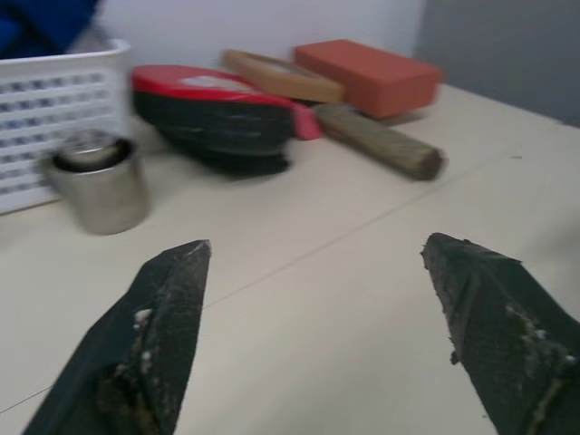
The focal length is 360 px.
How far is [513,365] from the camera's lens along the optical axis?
6.5 centimetres

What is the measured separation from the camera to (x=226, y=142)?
353mm

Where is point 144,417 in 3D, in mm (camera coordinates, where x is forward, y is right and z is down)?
(62, -25, 34)

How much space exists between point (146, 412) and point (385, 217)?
1.084ft

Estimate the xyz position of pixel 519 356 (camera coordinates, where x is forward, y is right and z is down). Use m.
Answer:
(0.063, 0.041, 0.025)

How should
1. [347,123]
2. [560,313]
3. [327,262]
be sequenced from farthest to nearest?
[347,123] → [327,262] → [560,313]

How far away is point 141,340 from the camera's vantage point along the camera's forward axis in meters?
0.06

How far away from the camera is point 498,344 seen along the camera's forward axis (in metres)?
0.07

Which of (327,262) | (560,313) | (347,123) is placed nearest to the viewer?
(560,313)

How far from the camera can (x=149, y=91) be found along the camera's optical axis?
0.38 meters

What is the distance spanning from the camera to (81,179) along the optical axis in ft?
0.97

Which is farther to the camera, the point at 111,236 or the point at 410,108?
the point at 410,108

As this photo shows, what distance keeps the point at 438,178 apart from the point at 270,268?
24.3 cm

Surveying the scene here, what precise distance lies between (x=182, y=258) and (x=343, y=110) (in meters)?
0.46

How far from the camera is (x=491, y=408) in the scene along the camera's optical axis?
0.07m

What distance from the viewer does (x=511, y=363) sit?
6.6 cm

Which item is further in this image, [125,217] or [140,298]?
[125,217]

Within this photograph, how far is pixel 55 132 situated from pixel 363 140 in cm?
32.7

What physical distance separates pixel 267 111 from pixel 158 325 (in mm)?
329

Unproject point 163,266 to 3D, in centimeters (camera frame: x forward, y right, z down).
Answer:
(7.9, -2.8, 1.0)

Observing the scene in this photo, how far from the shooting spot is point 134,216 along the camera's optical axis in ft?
1.12
